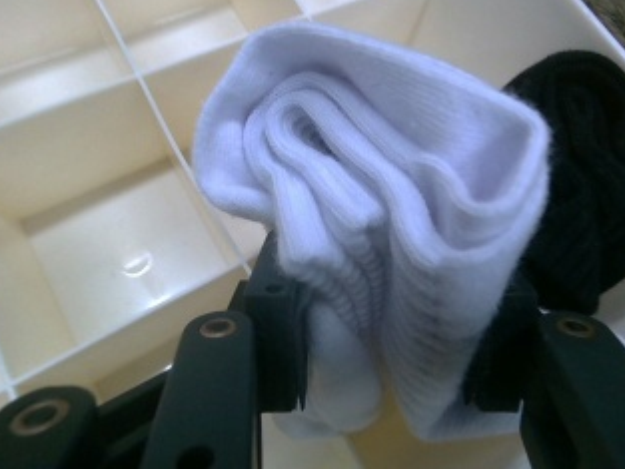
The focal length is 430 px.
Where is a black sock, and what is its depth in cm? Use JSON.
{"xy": [598, 190], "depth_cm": 10.9}
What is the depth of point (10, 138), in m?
0.118
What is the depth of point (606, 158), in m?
0.113
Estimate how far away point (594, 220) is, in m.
0.107
